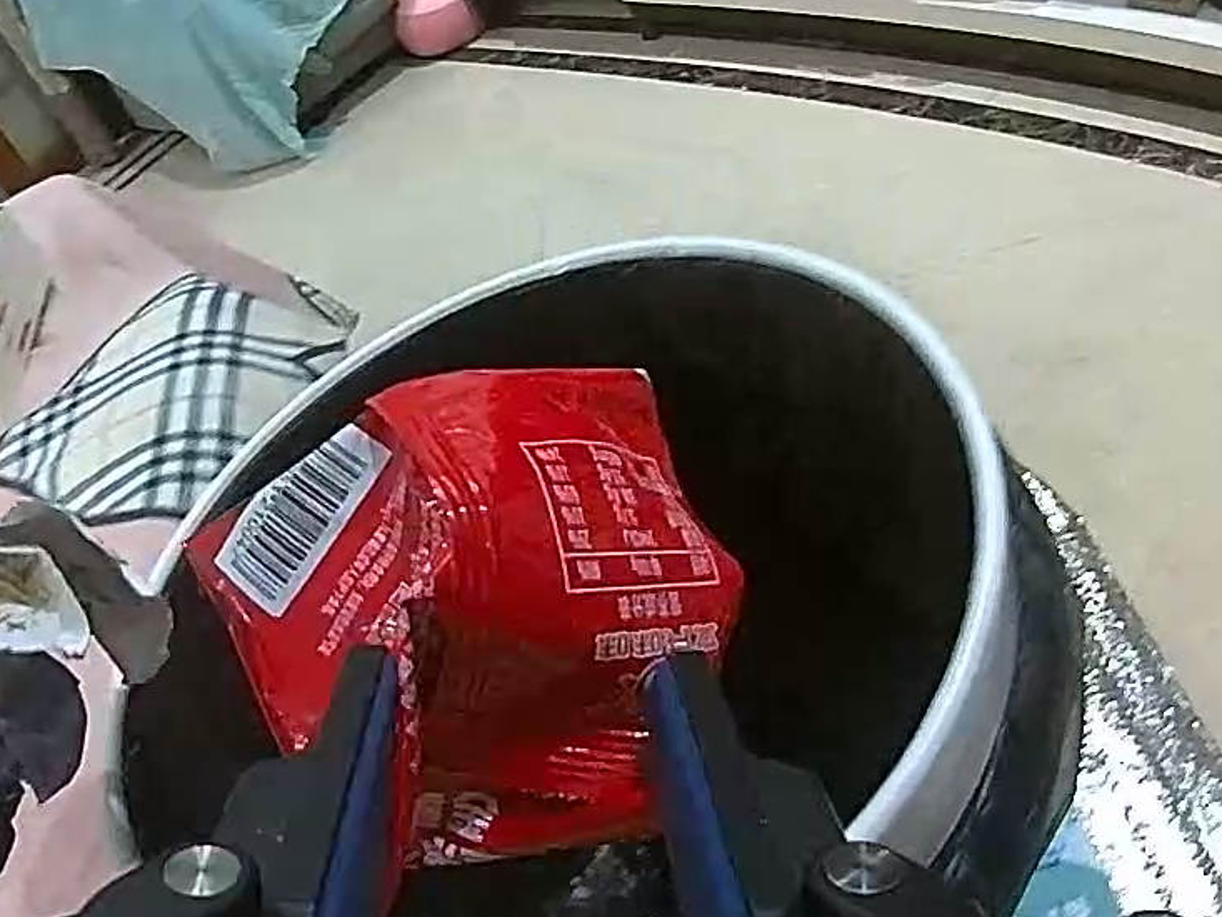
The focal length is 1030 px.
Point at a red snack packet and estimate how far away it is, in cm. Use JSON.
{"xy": [504, 529], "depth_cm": 13.0}
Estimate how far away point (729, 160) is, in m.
1.260
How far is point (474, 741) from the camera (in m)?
0.130
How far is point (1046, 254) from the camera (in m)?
0.899
